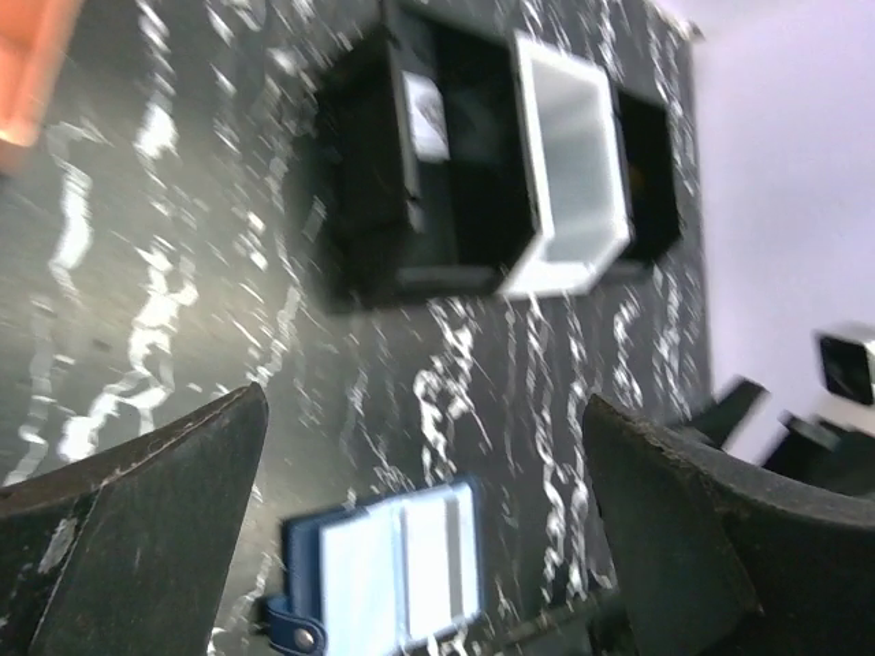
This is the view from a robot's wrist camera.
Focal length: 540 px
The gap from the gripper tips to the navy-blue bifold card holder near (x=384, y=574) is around 0.237 metres.
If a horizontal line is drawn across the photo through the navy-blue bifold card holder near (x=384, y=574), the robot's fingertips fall above it.
